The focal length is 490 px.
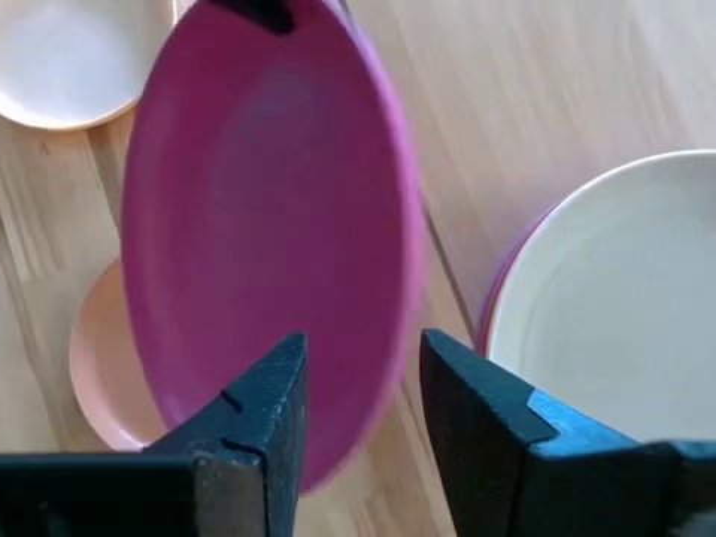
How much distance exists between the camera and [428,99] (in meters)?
0.265

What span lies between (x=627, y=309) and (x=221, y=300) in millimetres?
202

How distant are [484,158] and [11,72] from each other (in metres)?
0.398

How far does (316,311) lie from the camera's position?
178 millimetres

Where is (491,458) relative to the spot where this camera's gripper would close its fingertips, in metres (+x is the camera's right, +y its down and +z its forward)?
(0.018, 0.009, -0.039)

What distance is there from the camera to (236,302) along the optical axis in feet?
0.675

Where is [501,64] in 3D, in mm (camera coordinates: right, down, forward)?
(78, -111, 270)

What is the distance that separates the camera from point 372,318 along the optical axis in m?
0.158

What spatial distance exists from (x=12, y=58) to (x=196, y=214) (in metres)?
0.321

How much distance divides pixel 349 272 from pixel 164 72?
0.411 ft

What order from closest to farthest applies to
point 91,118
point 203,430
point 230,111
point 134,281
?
point 203,430 < point 230,111 < point 134,281 < point 91,118

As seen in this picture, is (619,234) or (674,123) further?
(674,123)

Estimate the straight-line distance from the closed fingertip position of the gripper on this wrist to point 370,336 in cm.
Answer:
4.8

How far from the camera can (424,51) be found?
26.7 cm

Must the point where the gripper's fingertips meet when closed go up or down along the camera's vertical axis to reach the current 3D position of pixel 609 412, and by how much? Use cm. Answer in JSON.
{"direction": "down", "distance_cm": 5.3}

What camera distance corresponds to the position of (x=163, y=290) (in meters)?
0.227

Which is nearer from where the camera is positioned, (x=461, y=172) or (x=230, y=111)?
(x=230, y=111)

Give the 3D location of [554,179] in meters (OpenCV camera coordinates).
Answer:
(0.103, -0.047, 0.265)

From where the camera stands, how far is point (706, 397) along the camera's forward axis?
256mm

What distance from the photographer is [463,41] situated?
270 millimetres

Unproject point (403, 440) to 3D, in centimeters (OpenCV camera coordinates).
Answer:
(3.5, 13.6, 38.6)

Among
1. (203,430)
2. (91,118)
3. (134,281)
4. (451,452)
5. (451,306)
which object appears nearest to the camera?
(203,430)

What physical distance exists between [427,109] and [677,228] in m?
0.138

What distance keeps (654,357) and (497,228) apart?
10.2 centimetres

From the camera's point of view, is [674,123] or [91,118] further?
[91,118]

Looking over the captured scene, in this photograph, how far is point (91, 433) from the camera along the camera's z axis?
36.3cm

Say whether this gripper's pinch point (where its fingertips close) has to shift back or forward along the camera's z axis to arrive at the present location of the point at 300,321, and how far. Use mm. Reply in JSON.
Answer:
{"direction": "forward", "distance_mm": 73}
